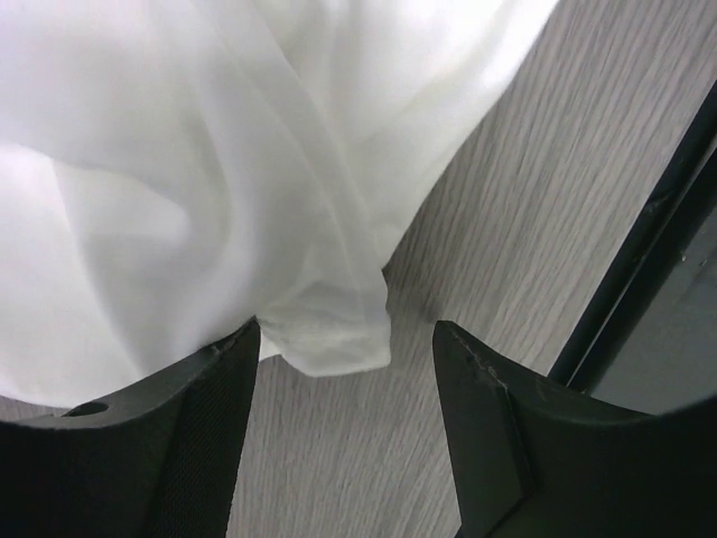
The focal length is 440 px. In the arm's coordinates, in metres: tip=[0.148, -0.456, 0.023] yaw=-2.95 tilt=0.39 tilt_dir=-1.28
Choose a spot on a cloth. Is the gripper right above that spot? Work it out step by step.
Cloth: at (217, 163)
Going straight down, the gripper lands at: (349, 325)
Gap right in the picture: about -0.030 m
Gap up in the picture: about 0.060 m
Picture right, in the arm's axes = (cos(yaw), sin(yaw)) = (cos(-2.95), sin(-2.95)) = (-0.982, -0.190)
Picture up, in the arm's axes = (-sin(yaw), cos(yaw)) = (0.190, -0.982)
Move = gap right * picture right + gap up * picture up = -0.030 * (-0.982, -0.190) + 0.060 * (0.190, -0.982) = (0.041, -0.053) m
Goal = tip + move = (0.148, -0.456) + (0.041, -0.053) = (0.189, -0.509) m
Distance to move = sqrt(0.041^2 + (-0.053)^2) = 0.067 m
Lined up (within 0.02 m)? 0.067 >= 0.02, so no
